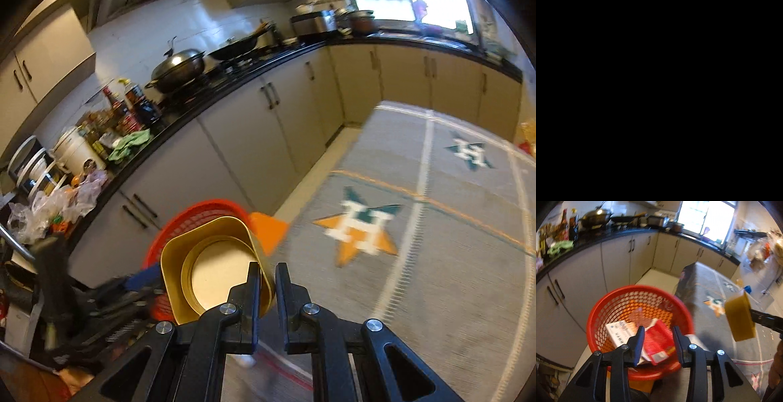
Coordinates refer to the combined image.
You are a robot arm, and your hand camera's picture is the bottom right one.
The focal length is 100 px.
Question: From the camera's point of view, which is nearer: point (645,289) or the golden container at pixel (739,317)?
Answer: I'd say the golden container at pixel (739,317).

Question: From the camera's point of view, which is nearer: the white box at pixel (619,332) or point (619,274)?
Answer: I'd say the white box at pixel (619,332).

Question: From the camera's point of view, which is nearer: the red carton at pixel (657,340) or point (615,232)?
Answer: I'd say the red carton at pixel (657,340).

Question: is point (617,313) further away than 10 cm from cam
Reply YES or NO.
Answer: YES.

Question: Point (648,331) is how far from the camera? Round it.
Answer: 20 cm.

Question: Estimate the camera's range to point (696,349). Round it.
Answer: Roughly 7 cm from the viewpoint.

